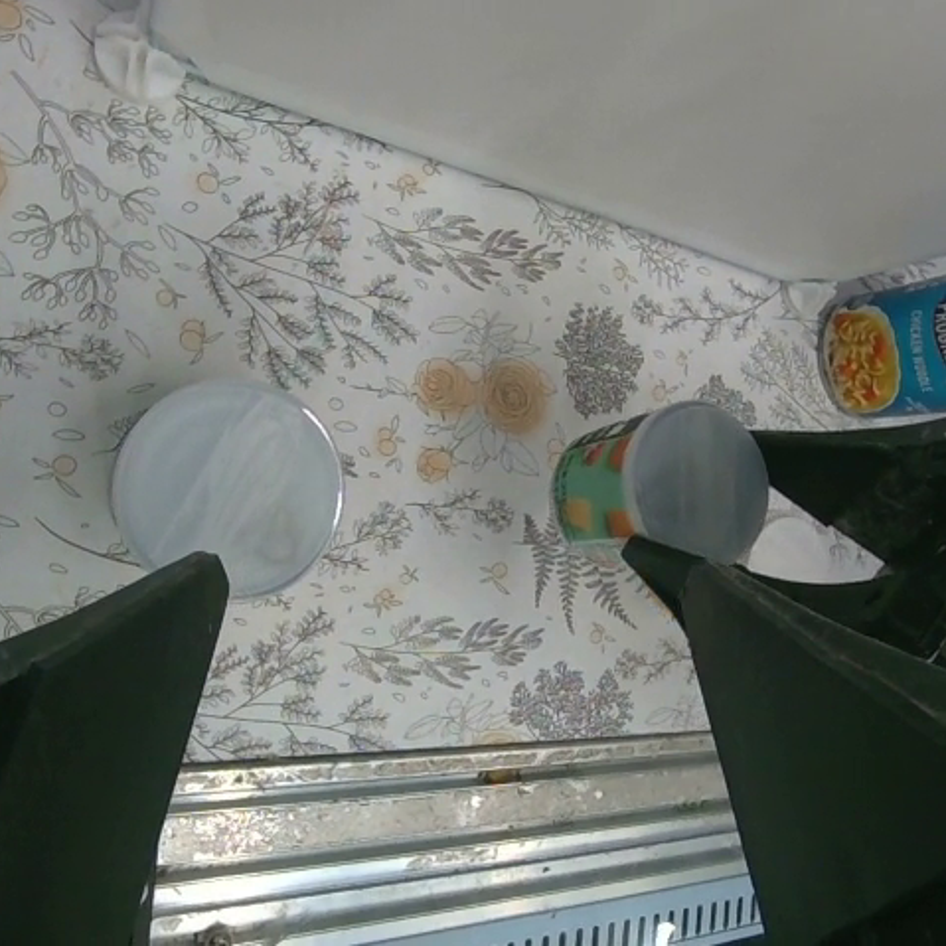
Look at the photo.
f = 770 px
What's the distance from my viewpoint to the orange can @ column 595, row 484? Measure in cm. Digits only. 31.0
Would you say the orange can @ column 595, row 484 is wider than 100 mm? No
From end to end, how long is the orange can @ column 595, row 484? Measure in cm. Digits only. 8.8
